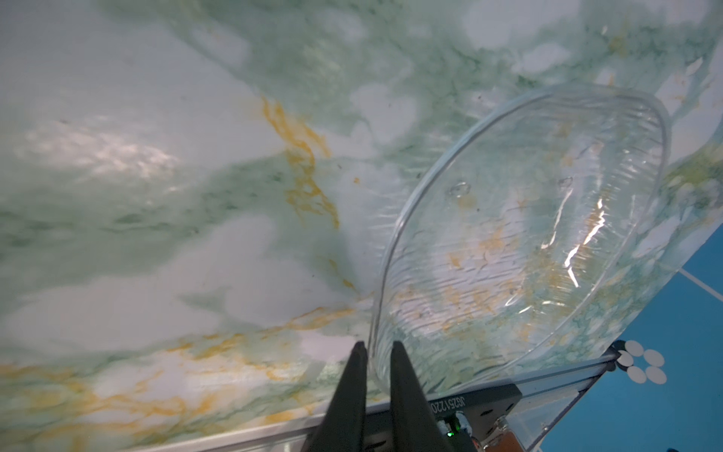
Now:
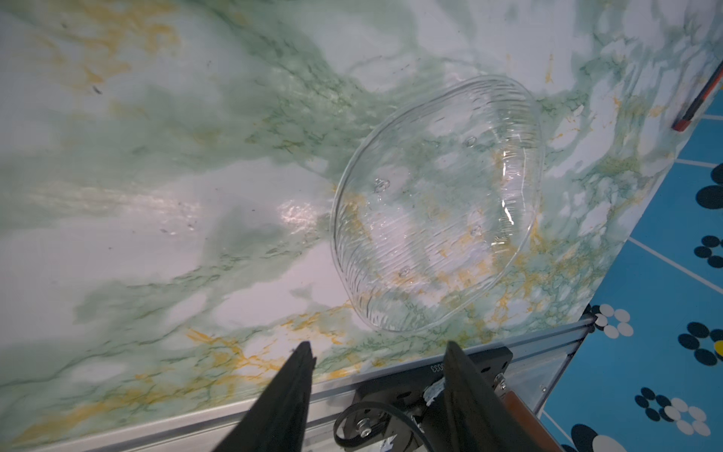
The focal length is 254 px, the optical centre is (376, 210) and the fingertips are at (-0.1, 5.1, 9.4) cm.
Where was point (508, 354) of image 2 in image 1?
[516, 395]
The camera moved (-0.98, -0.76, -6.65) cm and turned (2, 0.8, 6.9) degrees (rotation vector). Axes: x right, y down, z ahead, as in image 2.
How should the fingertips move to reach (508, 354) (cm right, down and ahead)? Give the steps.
Match in image 1: (516, 395)
Lens distortion: small
Corrected for the turn = (516, 395) rotated by (-2, -0.8, -6.9) degrees = (537, 389)
Shift in y = 389 - 354 = 35 px
Pixels from centre = 389 - 210 = 179 px
Depth = (focal length × move down - pixels from centre × move ahead) / shift = (254 × (-0.76) - 179 × (-6.65)) / 35 = (-193.04 - (-1190.35)) / 35 = 997.31 / 35 = 28.5 cm
Right of the camera ≈ 14.7 cm
Down from the camera ≈ 15.3 cm
Offset = (right, down, depth) - fingertips = (14.7, 15.3, 28.5) - (-0.1, 5.1, 9.4) = (14.8, 10.2, 19.1) cm
If I closed now, would that point be between the fingertips? no
